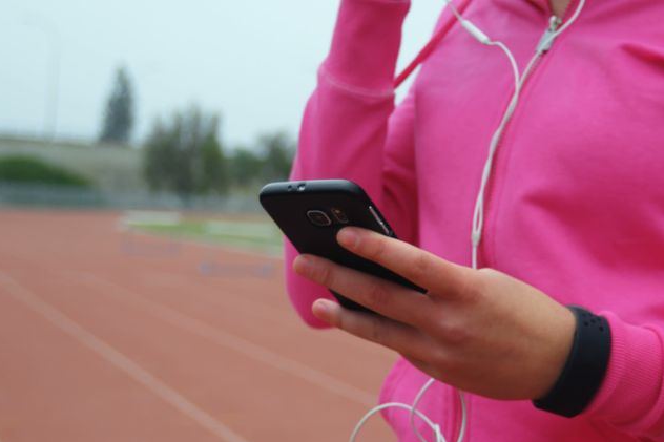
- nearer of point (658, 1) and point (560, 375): point (560, 375)
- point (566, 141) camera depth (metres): 0.873
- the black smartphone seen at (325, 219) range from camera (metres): 0.740
